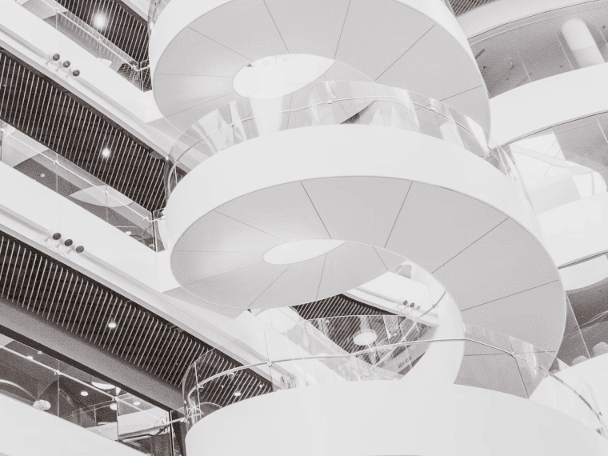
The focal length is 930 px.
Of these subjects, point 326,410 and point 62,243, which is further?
point 62,243

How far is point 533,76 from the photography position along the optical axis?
16388 millimetres

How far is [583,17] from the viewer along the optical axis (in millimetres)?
16582

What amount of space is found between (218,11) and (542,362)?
4923 mm

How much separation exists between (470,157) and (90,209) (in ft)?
18.1

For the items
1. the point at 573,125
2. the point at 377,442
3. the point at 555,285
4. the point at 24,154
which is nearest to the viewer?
the point at 377,442

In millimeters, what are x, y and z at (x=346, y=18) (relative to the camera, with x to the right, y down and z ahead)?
(451, -2294, 10458)

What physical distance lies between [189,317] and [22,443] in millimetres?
3500

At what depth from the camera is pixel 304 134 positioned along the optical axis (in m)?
8.54

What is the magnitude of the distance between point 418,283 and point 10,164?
876 centimetres

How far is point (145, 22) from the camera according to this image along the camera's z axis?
53.0 feet

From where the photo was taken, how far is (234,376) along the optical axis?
29.4ft

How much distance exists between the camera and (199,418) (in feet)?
28.5

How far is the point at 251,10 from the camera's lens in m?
10.4

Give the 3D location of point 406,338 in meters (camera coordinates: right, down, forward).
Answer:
(1.25, 1.39, 12.11)

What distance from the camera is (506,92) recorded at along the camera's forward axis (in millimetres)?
16286

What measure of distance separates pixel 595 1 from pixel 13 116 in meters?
9.78

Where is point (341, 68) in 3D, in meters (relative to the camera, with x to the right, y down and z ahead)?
(0.45, -2.00, 11.95)

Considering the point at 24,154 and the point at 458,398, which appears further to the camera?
the point at 24,154

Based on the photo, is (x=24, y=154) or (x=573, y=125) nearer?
(x=24, y=154)

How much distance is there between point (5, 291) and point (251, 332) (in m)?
3.75

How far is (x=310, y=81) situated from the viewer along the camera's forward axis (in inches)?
491

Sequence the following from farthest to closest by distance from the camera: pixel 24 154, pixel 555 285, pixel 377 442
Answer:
pixel 24 154, pixel 555 285, pixel 377 442
